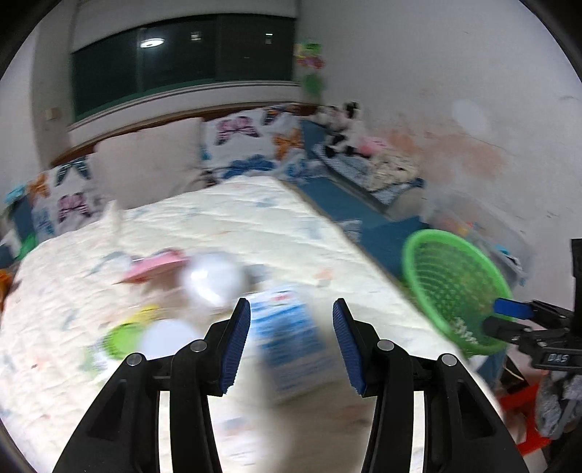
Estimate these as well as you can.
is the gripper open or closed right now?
it's open, with a clear gap between the two black fingers.
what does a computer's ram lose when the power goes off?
the data stored in it
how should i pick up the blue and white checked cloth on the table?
pinch a bit of the fabric between the fingers and lift it gently.
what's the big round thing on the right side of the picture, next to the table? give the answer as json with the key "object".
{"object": "green tub"}
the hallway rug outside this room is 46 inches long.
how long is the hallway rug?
the hallway rug is 46 inches long.
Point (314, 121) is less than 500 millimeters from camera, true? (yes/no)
no
